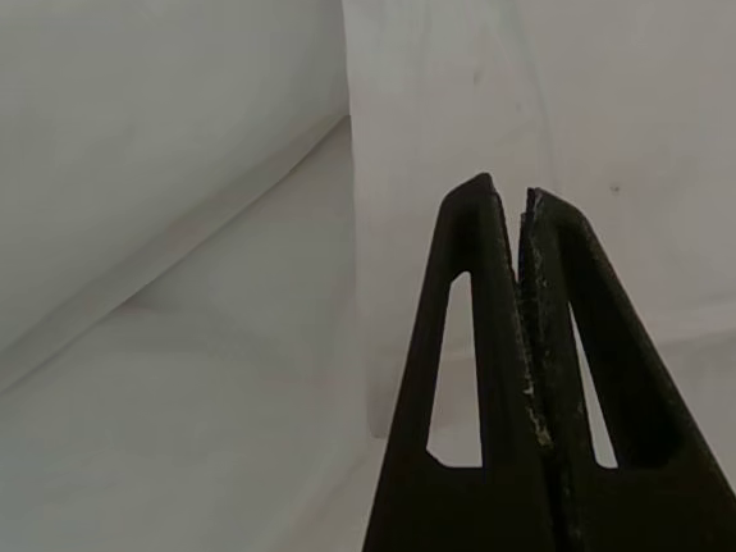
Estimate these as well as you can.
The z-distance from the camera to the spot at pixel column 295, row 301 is 28.0 centimetres.
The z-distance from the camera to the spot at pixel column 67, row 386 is 27.9 centimetres.
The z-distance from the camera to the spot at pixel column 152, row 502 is 25.8 centimetres.
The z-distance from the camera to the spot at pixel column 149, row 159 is 23.7 centimetres.
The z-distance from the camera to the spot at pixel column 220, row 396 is 27.1 centimetres.
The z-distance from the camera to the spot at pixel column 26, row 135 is 21.8 centimetres.
